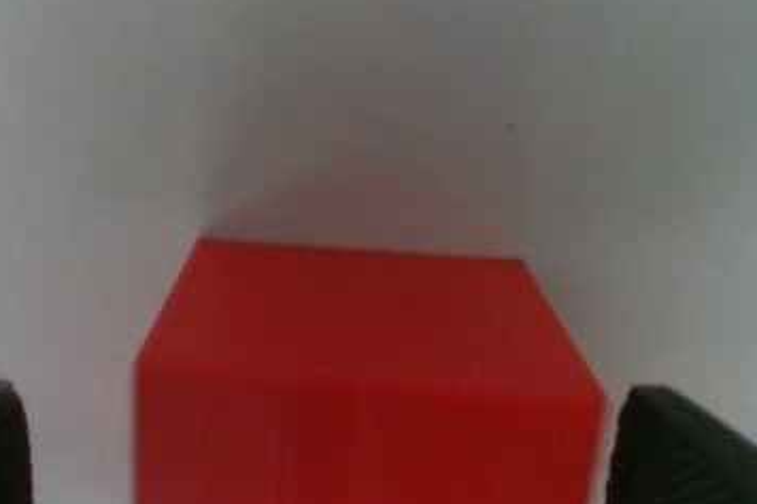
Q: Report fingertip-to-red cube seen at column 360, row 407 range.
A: 1.0 cm
